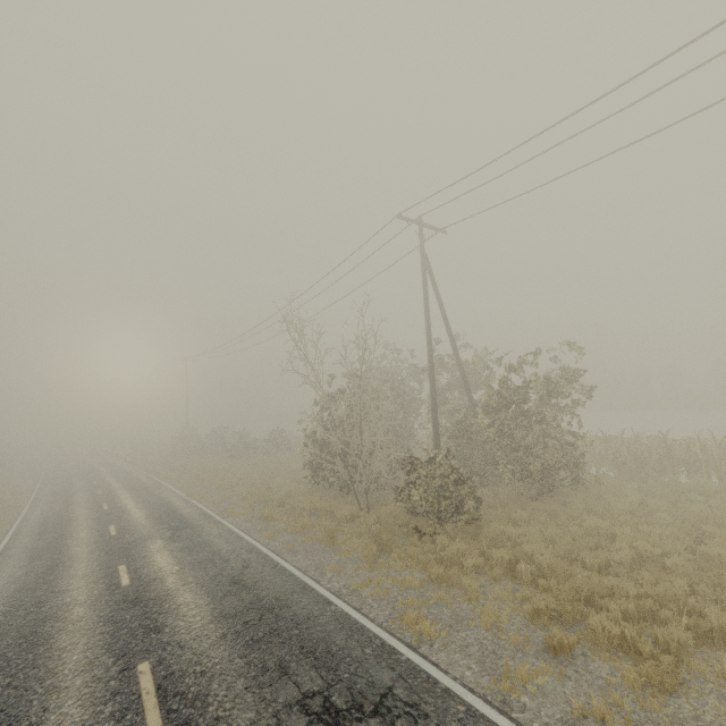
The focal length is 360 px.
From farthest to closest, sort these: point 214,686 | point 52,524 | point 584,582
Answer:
point 52,524 > point 584,582 > point 214,686

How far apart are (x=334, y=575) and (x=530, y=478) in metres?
7.90

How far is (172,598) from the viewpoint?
8.75 meters

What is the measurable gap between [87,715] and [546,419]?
1334cm

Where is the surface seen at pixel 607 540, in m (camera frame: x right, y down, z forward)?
(6.53, 4.74, 9.70)

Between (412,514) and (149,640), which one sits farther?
(412,514)

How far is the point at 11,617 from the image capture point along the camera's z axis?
346 inches

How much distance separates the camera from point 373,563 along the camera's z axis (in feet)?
32.8

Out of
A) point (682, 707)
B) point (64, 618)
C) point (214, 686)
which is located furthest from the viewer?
point (64, 618)

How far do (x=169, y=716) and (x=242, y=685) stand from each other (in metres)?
1.01

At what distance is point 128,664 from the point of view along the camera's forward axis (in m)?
6.52

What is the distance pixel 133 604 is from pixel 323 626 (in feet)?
16.4

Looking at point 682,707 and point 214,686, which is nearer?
point 682,707

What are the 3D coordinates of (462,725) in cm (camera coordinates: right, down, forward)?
(129, 473, 473)

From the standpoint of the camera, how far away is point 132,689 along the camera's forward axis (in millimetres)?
5898

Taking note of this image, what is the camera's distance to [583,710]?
16.3 ft

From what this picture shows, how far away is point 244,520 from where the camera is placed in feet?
50.4

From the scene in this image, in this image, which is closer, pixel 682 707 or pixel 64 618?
pixel 682 707

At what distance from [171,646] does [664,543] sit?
1095 cm

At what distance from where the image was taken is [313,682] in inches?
223

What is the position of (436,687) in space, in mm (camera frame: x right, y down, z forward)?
(1087, 4830, 5395)
